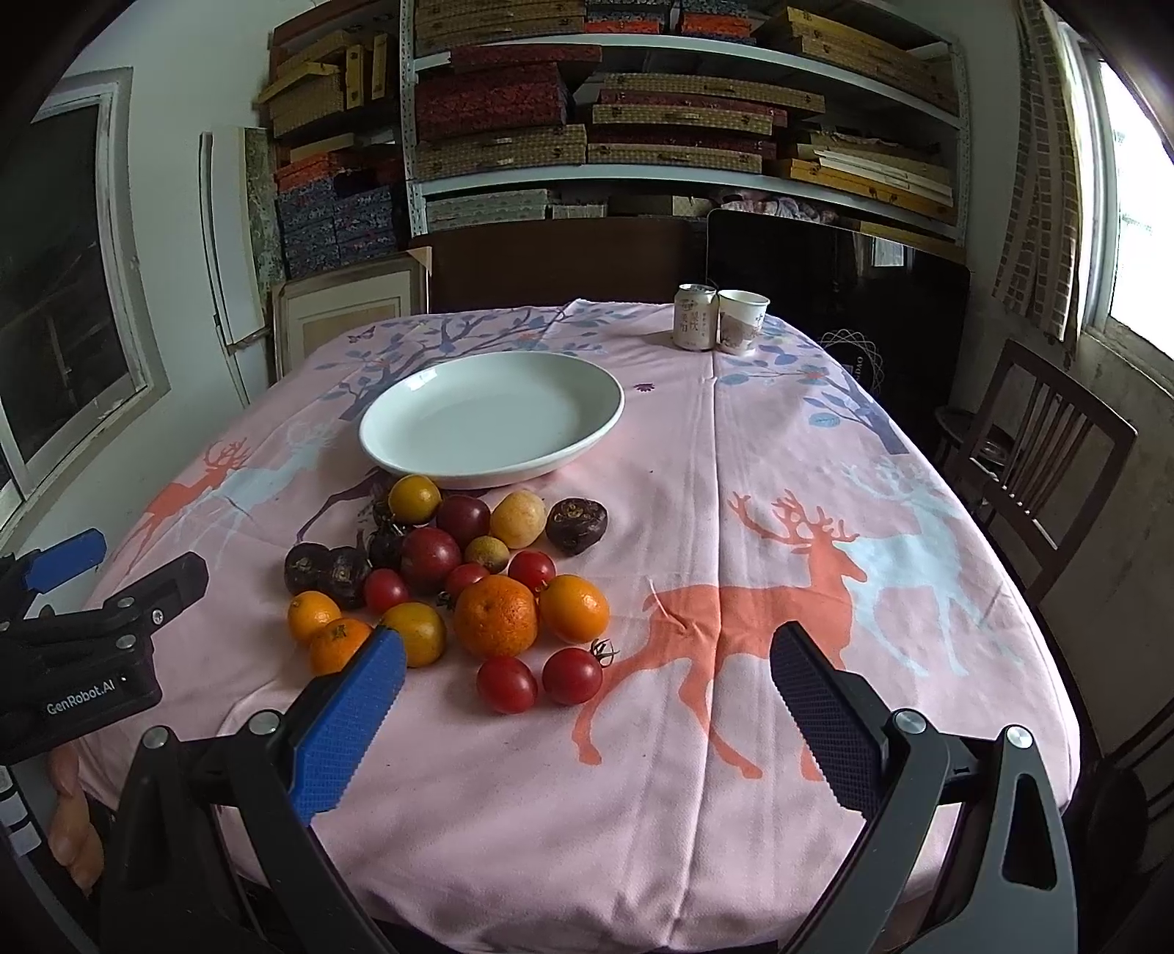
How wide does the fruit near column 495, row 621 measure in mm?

45 millimetres

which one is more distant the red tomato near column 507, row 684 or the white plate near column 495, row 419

The white plate

